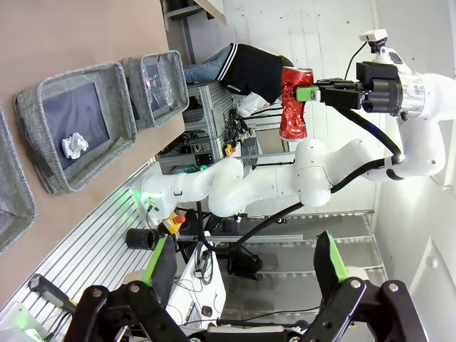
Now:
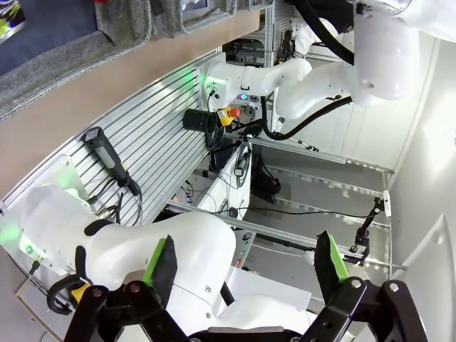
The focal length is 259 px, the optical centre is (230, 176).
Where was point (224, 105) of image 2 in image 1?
[166, 215]
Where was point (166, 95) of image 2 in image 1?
[103, 224]
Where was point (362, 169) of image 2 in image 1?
[341, 219]
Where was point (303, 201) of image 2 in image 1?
[289, 268]
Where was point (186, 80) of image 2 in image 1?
[121, 203]
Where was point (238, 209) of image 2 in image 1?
[212, 306]
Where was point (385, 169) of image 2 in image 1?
[364, 212]
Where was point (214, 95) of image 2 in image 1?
[153, 209]
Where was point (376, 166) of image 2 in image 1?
[354, 211]
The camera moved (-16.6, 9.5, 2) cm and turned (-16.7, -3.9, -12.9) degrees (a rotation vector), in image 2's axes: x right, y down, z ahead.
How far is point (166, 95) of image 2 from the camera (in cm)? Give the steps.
Same point in image 1: (103, 224)
Lens distortion: too large to triangulate
Depth ≈ 78.7 cm
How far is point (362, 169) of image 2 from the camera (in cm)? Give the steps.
Same point in image 1: (341, 219)
Lens distortion: too large to triangulate
Depth ≈ 397.4 cm
